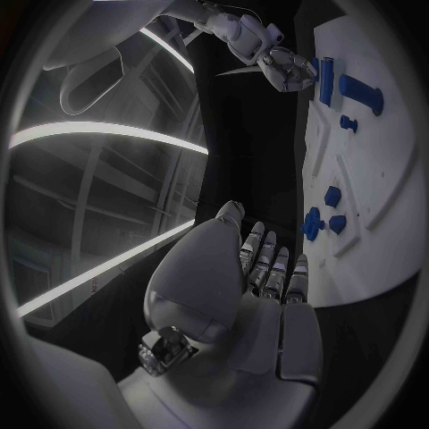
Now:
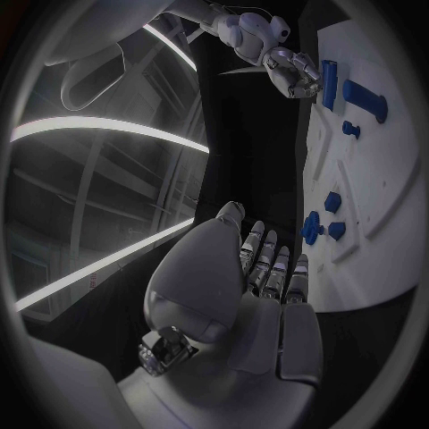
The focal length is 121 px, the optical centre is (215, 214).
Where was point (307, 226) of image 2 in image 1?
[307, 222]
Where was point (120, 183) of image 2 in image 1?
[120, 187]
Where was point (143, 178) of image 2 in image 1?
[143, 181]
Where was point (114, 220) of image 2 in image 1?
[115, 224]
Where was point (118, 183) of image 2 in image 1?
[118, 187]
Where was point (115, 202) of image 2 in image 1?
[115, 206]
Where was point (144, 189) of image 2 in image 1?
[144, 193]
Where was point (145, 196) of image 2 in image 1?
[145, 199]
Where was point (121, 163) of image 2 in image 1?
[120, 166]
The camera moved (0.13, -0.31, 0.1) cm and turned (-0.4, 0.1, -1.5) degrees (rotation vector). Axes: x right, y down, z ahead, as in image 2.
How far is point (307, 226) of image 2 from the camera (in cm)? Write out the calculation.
Same point in image 1: (307, 222)
Lens distortion: too large to triangulate
Depth by eye ≈ 19.9 cm
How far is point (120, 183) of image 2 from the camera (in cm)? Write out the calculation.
Same point in image 1: (120, 187)
Lens distortion: too large to triangulate
Depth by eye ≈ 161.6 cm
